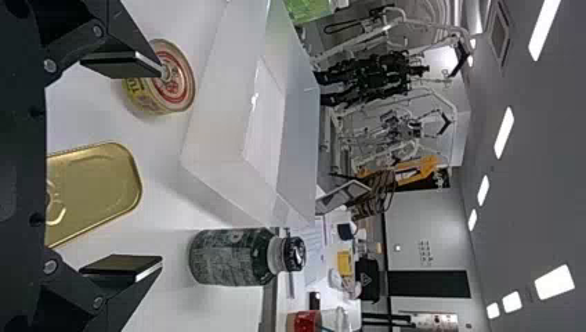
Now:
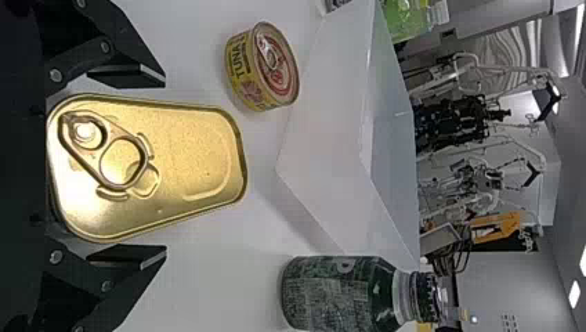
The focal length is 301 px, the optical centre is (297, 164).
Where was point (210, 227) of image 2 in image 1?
[120, 222]
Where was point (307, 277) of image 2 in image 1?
[208, 247]
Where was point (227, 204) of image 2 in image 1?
[122, 213]
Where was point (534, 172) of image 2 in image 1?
[446, 121]
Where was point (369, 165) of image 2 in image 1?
[280, 137]
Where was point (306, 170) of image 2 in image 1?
[204, 164]
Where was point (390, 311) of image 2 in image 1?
[264, 267]
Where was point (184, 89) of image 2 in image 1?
[82, 114]
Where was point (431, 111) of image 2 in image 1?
[361, 66]
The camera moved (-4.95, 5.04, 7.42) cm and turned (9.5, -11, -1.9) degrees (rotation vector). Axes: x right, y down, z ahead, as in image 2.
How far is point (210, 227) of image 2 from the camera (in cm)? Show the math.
Same point in image 1: (120, 222)
Lens distortion: small
Without the rotation = (120, 222) rotated by (-9.5, 11, 1.9) degrees = (183, 263)
Shift in y = 263 - 227 = 36 px
Pixels from centre = 263 - 164 = 99 px
Depth = (focal length * move down - pixels from centre * move ahead) / shift = (301 * 5.04 - 99 * 7.42) / 36 = (1517.04 - 734.58) / 36 = 782.46 / 36 = 21.7 cm
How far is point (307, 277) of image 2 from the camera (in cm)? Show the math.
Same point in image 1: (208, 247)
Lens distortion: small
Without the rotation = (208, 247) rotated by (-9.5, 11, 1.9) degrees = (261, 297)
Shift in x = 261 - 307 = -46 px
Pixels from centre = 261 - 297 = -36 px
Depth = (focal length * move right - pixels from centre * move ahead) / shift = (301 * (-4.95) - (-36) * 7.42) / (-46) = (-1489.95 - (-267.12)) / (-46) = -1222.83 / (-46) = 26.6 cm
